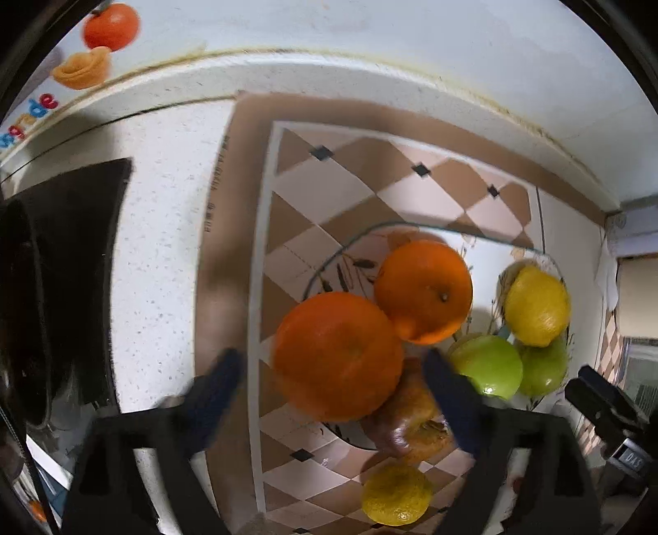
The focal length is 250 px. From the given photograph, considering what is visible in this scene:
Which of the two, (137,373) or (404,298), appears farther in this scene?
(137,373)

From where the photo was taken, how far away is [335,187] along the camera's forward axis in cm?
17.6

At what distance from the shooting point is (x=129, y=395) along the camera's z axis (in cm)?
14.8

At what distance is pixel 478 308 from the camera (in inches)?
7.07

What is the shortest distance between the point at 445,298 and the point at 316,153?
0.14 meters

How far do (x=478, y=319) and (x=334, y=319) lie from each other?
14.3 cm

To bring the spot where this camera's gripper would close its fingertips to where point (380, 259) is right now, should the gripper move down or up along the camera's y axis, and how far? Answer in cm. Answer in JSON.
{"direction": "up", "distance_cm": 4.8}

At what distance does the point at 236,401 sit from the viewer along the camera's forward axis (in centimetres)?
16.1

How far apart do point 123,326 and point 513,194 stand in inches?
15.01

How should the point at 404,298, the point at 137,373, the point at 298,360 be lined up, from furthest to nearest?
the point at 137,373, the point at 404,298, the point at 298,360

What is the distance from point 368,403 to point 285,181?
15.3cm

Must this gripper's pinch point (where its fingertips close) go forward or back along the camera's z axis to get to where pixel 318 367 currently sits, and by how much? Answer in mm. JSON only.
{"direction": "back", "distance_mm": 32}

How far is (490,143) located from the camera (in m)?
0.20

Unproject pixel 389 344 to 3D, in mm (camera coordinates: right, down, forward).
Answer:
(26, 29, 107)

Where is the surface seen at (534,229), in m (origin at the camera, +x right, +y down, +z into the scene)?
(0.220, -0.054, 0.202)

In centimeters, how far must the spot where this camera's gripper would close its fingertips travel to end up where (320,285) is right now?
3.5

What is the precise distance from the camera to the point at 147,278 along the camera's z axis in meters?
0.16

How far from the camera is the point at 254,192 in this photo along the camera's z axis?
0.17m

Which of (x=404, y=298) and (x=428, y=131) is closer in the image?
(x=404, y=298)

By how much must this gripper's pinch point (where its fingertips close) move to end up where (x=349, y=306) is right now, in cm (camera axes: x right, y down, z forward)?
(0.8, -2.3, -2.2)

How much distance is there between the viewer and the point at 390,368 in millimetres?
106

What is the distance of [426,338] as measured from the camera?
0.437ft

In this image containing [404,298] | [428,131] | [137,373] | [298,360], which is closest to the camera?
[298,360]

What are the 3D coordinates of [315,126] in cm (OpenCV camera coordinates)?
(-1.2, -12.2, 17.6)

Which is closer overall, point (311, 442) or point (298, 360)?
point (298, 360)

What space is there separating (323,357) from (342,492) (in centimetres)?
17.5

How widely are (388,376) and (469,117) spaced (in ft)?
0.76
